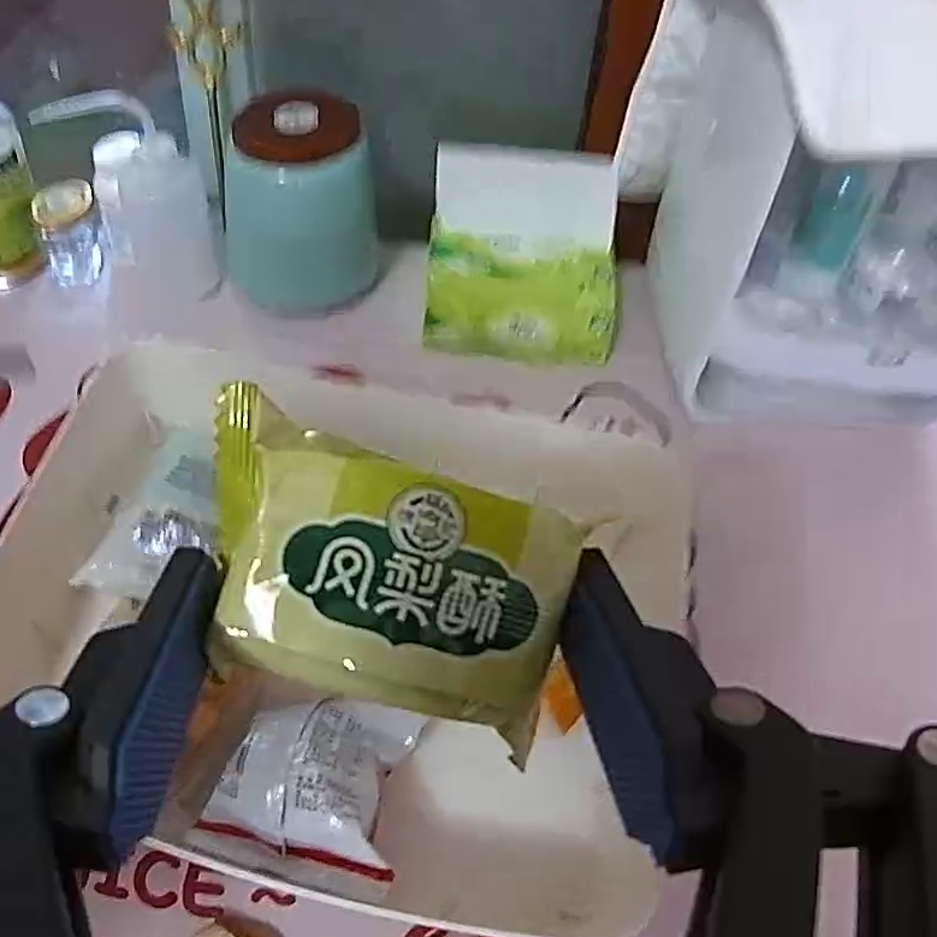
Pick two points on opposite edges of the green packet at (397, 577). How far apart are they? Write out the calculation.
Physical size ≈ 5.7 cm
Opposite edges: (218, 517), (557, 632)
Apparent size = √((557 − 218)² + (632 − 517)²) = 358 px
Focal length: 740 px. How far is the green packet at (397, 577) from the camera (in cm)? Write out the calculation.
Depth = focal length × physical size / apparent size = 740 × 5.7 / 358 = 11.8 cm
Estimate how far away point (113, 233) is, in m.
0.535
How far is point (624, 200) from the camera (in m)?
0.508
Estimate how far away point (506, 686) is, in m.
0.105
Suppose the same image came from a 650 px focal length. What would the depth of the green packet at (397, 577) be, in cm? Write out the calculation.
Depth = focal length × physical size / apparent size = 650 × 5.7 / 358 = 10.3 cm
